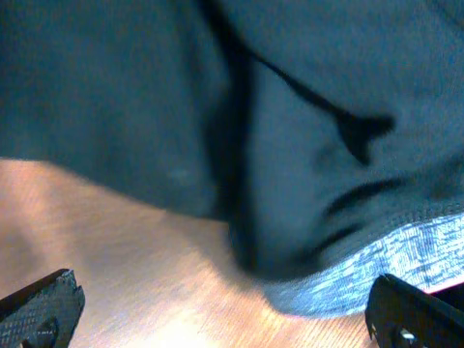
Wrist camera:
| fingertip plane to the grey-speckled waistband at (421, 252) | 3.7 centimetres |
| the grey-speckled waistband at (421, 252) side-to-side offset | Right 8.5 centimetres |
